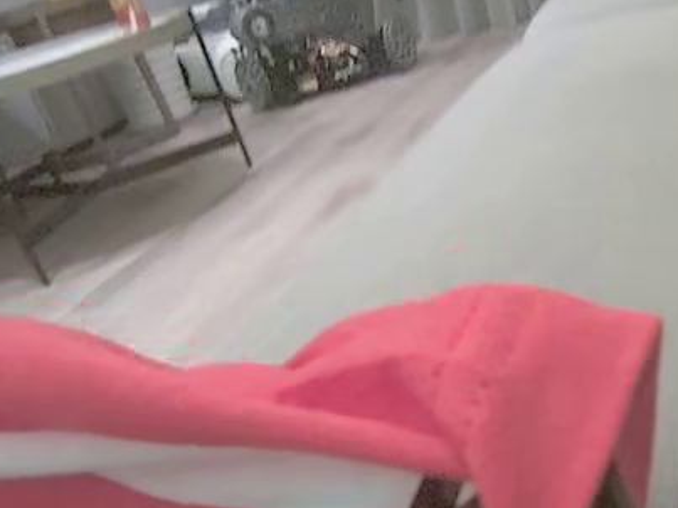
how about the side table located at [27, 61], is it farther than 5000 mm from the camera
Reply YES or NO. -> NO
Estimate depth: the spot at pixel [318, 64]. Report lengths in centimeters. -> 324.9 cm
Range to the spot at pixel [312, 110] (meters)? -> 3.082 m
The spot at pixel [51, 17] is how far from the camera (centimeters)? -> 291.4 cm
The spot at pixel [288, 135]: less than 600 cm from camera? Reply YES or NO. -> YES
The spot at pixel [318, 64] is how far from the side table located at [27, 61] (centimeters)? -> 127.0 cm
